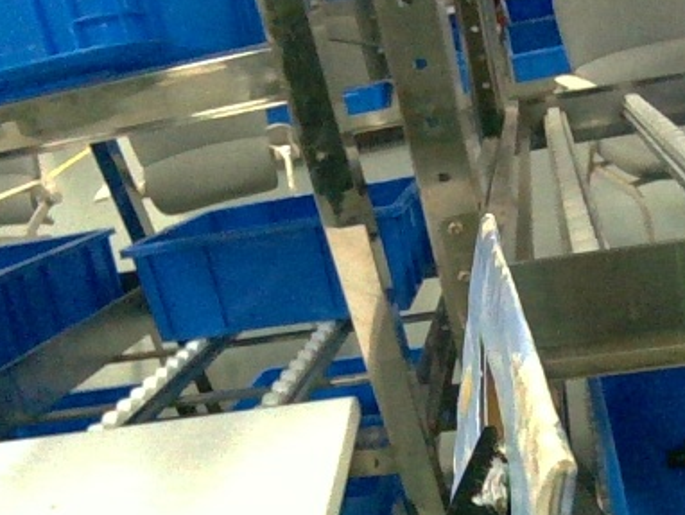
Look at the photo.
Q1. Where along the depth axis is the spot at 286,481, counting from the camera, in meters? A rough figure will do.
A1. Roughly 0.64 m from the viewpoint.

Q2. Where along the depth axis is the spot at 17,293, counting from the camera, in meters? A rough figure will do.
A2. Roughly 1.25 m from the viewpoint.

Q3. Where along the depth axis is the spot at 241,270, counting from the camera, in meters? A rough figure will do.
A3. Roughly 1.11 m from the viewpoint.

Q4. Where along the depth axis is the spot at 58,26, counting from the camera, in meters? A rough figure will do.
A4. Roughly 0.60 m from the viewpoint.

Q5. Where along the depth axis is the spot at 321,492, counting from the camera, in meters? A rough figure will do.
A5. Roughly 0.61 m from the viewpoint.

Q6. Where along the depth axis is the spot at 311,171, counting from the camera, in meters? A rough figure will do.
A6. Roughly 0.62 m from the viewpoint.

